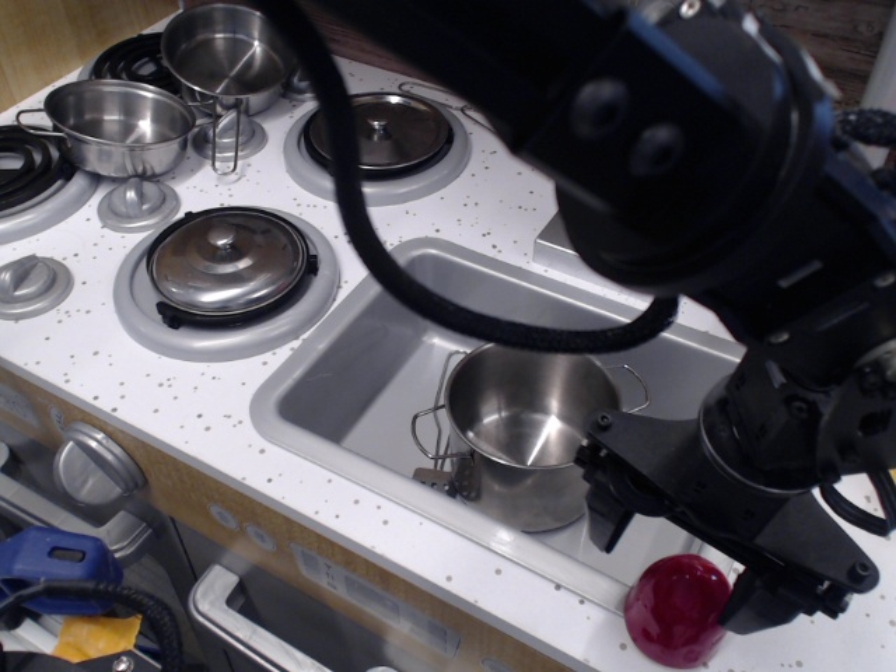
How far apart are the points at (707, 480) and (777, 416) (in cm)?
5.0
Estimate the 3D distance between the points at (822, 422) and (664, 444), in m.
0.081
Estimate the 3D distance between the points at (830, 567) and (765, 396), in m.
0.080
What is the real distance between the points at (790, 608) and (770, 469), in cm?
7.3
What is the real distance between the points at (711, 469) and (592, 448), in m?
0.056
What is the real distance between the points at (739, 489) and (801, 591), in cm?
5.2
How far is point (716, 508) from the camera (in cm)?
27.3
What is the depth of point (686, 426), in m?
0.299
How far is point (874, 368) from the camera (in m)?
0.181
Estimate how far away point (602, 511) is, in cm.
31.1
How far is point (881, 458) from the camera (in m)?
0.222
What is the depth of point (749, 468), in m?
0.239
